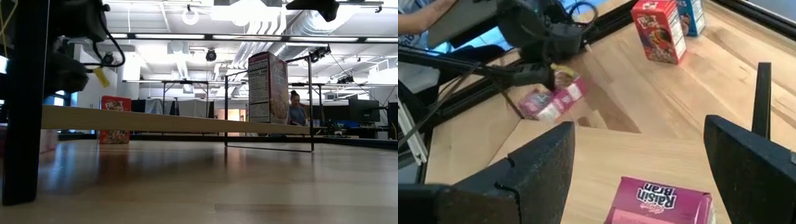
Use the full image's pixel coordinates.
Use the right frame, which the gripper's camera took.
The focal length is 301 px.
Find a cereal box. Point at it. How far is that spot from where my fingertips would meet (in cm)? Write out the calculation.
Where the fingertips would meet: at (641, 127), depth ~ 10.9 cm
Cereal box: at (662, 210), depth ~ 21.4 cm
Ahead = object depth - fingertip depth = 21.4 - 10.9 = 10.5 cm
Right of the fingertips ~ 2.5 cm
Down from the fingertips ~ 7.8 cm
Distance = sqrt(ahead**2 + right**2 + down**2) = sqrt(10.5**2 + 2.5**2 + 7.8**2) = 13.3 cm
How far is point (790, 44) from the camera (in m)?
0.530
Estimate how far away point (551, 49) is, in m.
0.530
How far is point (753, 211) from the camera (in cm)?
7.4
